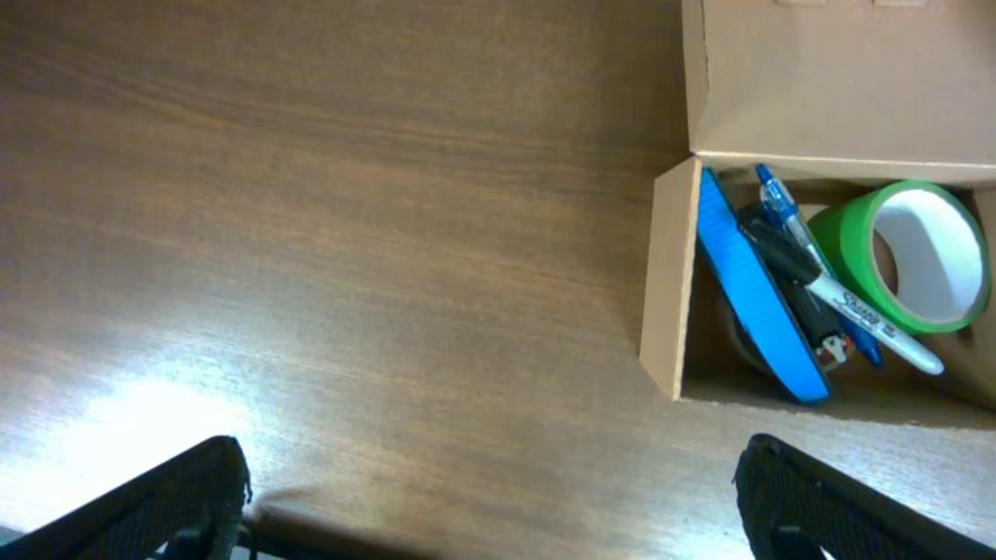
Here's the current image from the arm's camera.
After turning the picture upside down, would the blue magnetic whiteboard duster at (758, 305) end up nearer the bottom edge than the green tape roll at (911, 210)? Return JSON.
=> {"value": "no"}
Suppose a toy car drives from the blue magnetic whiteboard duster at (758, 305) straight to the photo's left side. Does it have to cross the middle of the photo? Return JSON.
=> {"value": "yes"}
To guide a person at the camera from the green tape roll at (911, 210) to the blue magnetic whiteboard duster at (758, 305), do I say go left or right? Return JSON.
=> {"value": "left"}
